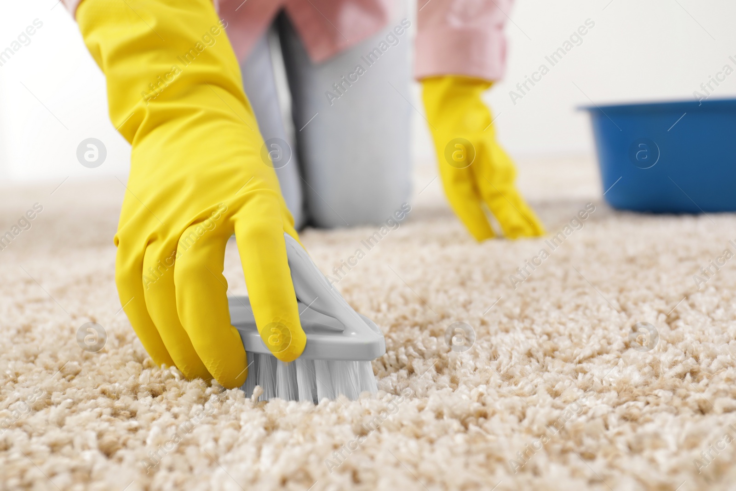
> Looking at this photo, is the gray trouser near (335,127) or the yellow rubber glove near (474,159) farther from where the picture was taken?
the gray trouser
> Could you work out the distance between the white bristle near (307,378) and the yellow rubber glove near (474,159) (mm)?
357 millimetres
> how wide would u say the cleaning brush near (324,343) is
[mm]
66 millimetres
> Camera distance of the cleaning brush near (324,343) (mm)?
344 millimetres
